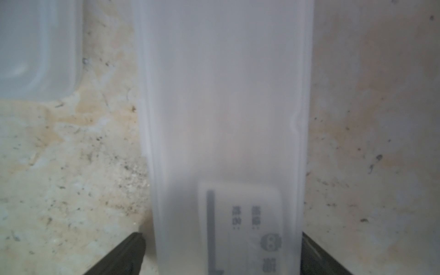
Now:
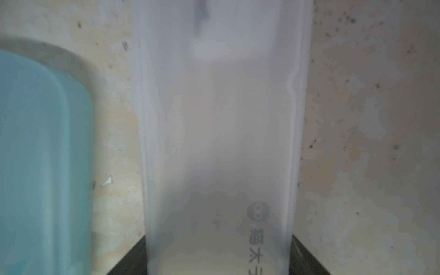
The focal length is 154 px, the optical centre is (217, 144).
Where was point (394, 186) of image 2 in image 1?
out of view
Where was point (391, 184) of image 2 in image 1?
out of view
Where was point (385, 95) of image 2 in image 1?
out of view
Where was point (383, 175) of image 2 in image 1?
out of view
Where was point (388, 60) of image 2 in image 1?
out of view
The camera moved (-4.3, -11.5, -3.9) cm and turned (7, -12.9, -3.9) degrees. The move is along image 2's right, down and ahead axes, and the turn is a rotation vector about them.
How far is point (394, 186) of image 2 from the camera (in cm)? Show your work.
Match in image 1: out of view, so can't triangulate
Estimated depth ≈ 10.5 cm
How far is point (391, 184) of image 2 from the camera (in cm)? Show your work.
Match in image 1: out of view, so can't triangulate
Estimated depth ≈ 10.5 cm
